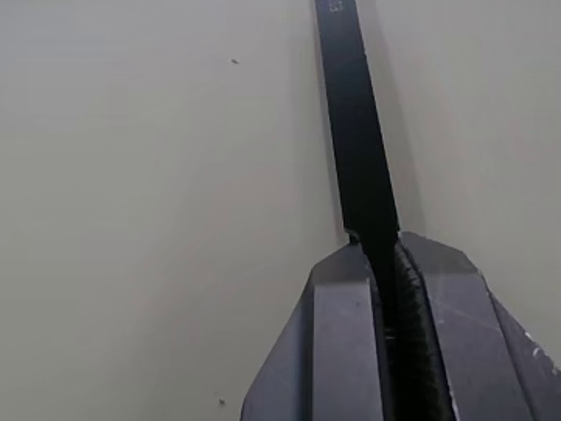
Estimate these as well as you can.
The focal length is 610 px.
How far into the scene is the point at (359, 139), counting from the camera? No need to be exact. The photo places the point at (359, 139) at a depth of 109 millimetres.
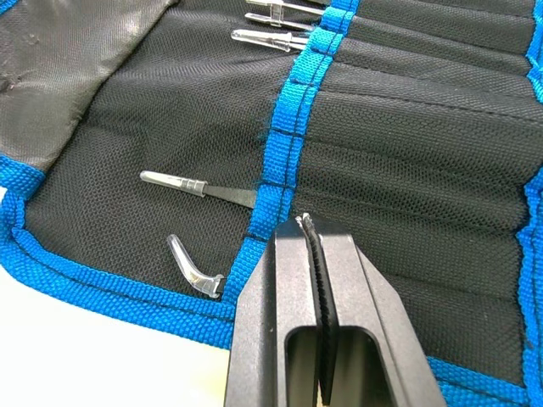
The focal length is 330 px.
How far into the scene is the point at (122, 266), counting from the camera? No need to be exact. The photo places the point at (122, 266) at a depth of 105 millimetres.
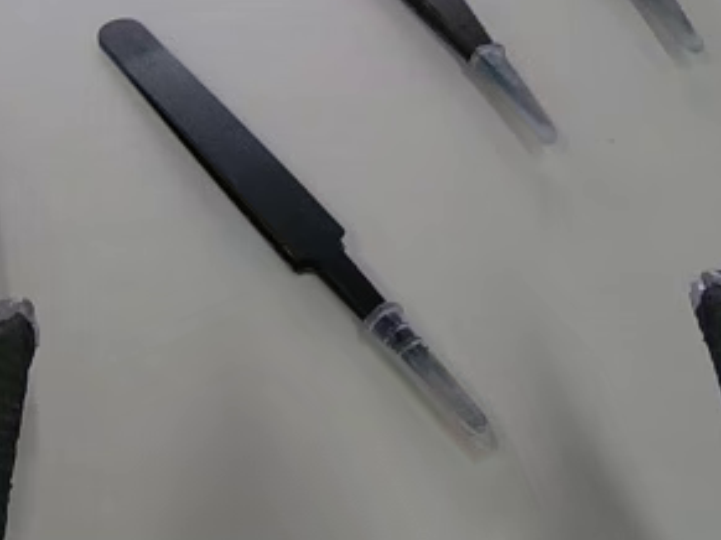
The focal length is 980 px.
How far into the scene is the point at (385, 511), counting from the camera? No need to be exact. The photo places the point at (385, 511) at a depth of 123 millimetres.
